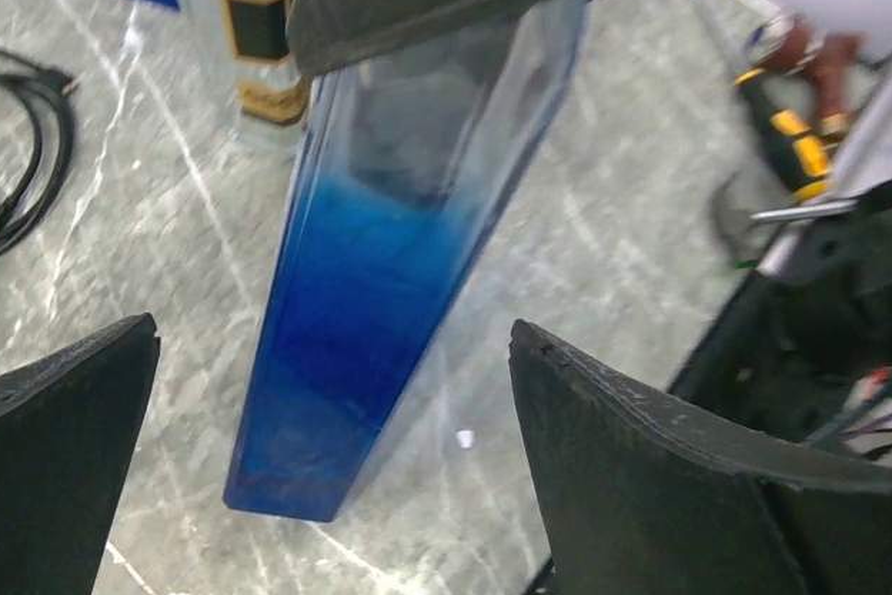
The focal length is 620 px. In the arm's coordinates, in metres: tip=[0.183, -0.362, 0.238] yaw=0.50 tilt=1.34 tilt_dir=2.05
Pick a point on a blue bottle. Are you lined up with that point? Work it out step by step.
Blue bottle: pixel (431, 114)
Spot straight below the gripper: (323, 400)
Gap right in the image: about 0.022 m
Gap up in the image: about 0.044 m
Image right, in the arm's axes = (cos(yaw), sin(yaw)) = (cos(0.50), sin(0.50)) = (0.878, 0.479)
Image up, in the arm's axes = (-sin(yaw), cos(yaw)) = (-0.479, 0.878)
Move = gap right * image right + gap up * image up = 0.022 * (0.878, 0.479) + 0.044 * (-0.479, 0.878) = (-0.002, 0.049) m
New position = tip + move = (0.183, -0.362) + (-0.002, 0.049) = (0.181, -0.313) m
Length of the move = sqrt((-0.002)^2 + 0.049^2) = 0.049 m
Lined up (within 0.02 m)? 0.049 >= 0.02, so no
